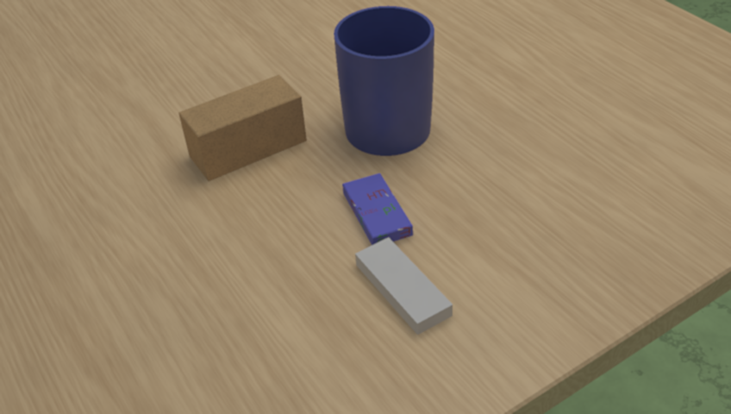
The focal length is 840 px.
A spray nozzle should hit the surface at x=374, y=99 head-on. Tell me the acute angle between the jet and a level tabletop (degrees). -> 1
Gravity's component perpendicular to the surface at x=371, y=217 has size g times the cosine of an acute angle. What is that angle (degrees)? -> 0
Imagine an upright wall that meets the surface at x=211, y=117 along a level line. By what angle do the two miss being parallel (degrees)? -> 90
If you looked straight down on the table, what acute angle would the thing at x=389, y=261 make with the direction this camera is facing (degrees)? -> 30
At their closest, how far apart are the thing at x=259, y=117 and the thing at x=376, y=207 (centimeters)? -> 7.7
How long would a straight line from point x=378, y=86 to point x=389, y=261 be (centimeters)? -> 14.4
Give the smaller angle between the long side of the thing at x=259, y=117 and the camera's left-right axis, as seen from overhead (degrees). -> 32
